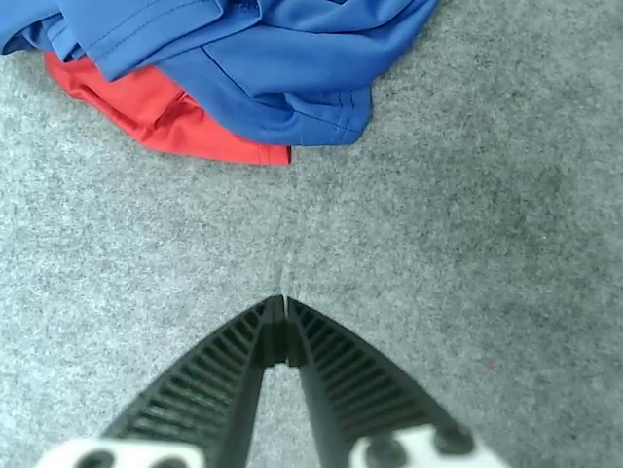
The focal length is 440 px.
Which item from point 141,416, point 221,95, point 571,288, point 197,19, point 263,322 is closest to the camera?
point 141,416

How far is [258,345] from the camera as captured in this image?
0.11 m

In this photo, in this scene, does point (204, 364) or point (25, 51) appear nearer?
point (204, 364)

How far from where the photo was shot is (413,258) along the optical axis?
0.825 ft

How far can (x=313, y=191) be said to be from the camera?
256 millimetres

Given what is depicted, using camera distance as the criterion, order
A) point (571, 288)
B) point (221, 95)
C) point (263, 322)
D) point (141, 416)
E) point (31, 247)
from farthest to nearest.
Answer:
1. point (31, 247)
2. point (571, 288)
3. point (221, 95)
4. point (263, 322)
5. point (141, 416)

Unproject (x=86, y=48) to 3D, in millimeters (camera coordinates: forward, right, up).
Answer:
(205, -104, 87)

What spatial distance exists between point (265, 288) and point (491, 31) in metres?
0.20

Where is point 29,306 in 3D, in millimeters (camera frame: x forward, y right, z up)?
(269, -170, -43)

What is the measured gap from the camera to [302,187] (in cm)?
25.7

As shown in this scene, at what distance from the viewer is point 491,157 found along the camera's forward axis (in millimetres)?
250

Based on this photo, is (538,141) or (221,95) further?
(538,141)

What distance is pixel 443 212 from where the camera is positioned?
9.87 inches

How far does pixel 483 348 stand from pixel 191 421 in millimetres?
206

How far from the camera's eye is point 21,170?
27.1cm

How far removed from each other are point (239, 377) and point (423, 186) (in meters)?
0.18

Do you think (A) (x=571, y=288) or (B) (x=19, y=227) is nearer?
(A) (x=571, y=288)

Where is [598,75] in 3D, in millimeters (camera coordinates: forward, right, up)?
(246, 162, 89)

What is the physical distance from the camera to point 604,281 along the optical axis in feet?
0.80

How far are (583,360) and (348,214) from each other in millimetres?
153

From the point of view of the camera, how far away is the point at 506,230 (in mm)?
248

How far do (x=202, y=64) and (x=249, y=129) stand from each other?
3.9cm

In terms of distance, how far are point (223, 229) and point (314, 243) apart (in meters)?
0.06
